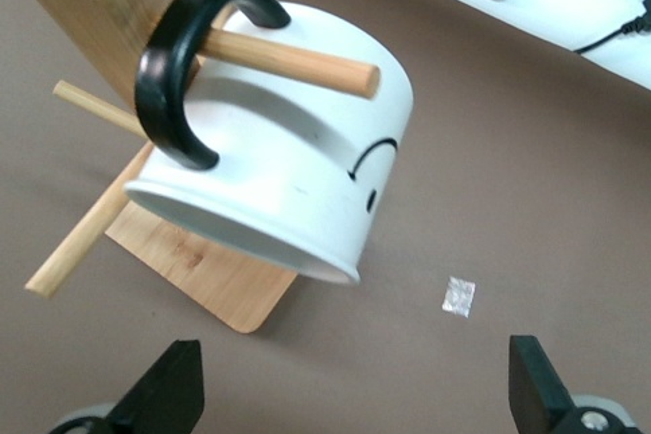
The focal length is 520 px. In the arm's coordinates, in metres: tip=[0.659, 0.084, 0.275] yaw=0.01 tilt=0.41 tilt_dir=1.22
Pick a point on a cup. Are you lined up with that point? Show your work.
Cup: pixel (295, 163)
Going straight down, the gripper lands at: (331, 325)
Error right in the image: about -0.021 m
Error up in the image: about 0.059 m
Image right, in the arm's axes = (cos(yaw), sin(yaw)) = (cos(0.01), sin(0.01)) = (1.000, 0.010)
Image up, in the arm's axes = (-sin(yaw), cos(yaw)) = (-0.010, 1.000)
Move = error right * image right + error up * image up = -0.021 * (1.000, 0.010) + 0.059 * (-0.010, 1.000) = (-0.022, 0.059) m
New position = tip + move = (0.659, 0.084) + (-0.022, 0.059) = (0.637, 0.143) m
Length of the move = sqrt((-0.022)^2 + 0.059^2) = 0.063 m
Lined up (within 0.02 m)? 0.063 >= 0.02, so no
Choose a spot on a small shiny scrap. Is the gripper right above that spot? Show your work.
Small shiny scrap: pixel (457, 296)
Going straight down, the gripper lands at: (331, 325)
Error right in the image: about 0.109 m
Error up in the image: about 0.022 m
Image right, in the arm's axes = (cos(yaw), sin(yaw)) = (cos(0.01), sin(0.01)) = (1.000, 0.010)
Image up, in the arm's axes = (-sin(yaw), cos(yaw)) = (-0.010, 1.000)
Move = error right * image right + error up * image up = 0.109 * (1.000, 0.010) + 0.022 * (-0.010, 1.000) = (0.109, 0.023) m
New position = tip + move = (0.659, 0.084) + (0.109, 0.023) = (0.768, 0.107) m
Length of the move = sqrt(0.109^2 + 0.023^2) = 0.111 m
Lined up (within 0.02 m)? 0.111 >= 0.02, so no
